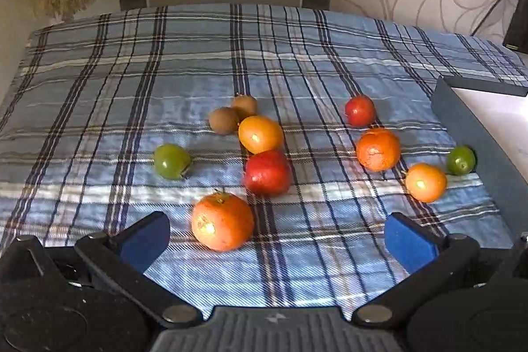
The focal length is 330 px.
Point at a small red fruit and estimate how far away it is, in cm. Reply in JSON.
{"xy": [267, 174], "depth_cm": 22.9}
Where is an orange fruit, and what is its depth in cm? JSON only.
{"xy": [220, 220], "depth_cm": 19.0}
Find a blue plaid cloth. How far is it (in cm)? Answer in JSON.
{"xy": [105, 89], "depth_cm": 33.2}
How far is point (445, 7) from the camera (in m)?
0.65
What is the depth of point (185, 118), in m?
0.30
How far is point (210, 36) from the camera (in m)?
0.42
